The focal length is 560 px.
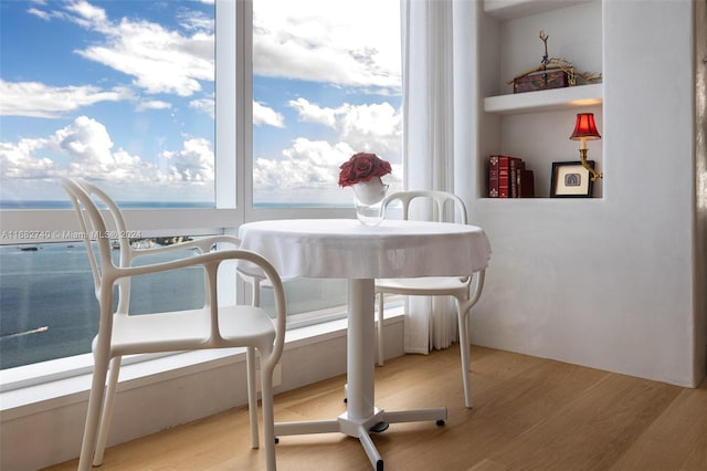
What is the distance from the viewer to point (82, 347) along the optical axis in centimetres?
220

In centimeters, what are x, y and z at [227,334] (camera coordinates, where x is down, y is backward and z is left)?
(27, -150, 34)

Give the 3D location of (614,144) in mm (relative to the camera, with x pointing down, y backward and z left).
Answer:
(-467, -2857, -1338)

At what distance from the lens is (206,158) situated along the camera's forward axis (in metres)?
2.62

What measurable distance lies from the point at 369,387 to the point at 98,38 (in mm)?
1744

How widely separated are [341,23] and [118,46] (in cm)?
147

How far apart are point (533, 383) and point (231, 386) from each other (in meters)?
1.46

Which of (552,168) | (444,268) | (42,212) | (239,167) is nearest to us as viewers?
(444,268)

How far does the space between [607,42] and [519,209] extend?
3.21 feet

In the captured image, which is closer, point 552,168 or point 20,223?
point 20,223

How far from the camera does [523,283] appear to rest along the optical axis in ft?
10.6

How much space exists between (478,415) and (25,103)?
2.13 meters

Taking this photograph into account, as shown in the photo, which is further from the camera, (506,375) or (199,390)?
(506,375)

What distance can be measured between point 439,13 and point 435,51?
0.23 meters

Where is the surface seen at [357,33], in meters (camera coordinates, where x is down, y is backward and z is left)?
(-1.24, -3.44, -0.02)

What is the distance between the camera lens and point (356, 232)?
1646 millimetres

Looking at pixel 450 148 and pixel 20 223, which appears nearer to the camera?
pixel 20 223

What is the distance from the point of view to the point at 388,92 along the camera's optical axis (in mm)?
3619

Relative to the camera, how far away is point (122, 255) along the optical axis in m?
1.82

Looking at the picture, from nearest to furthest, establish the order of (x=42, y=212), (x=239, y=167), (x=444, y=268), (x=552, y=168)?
(x=444, y=268)
(x=42, y=212)
(x=239, y=167)
(x=552, y=168)

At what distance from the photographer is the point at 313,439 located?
2.08 m

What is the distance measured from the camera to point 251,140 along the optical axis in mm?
2658

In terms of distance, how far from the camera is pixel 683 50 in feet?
8.59
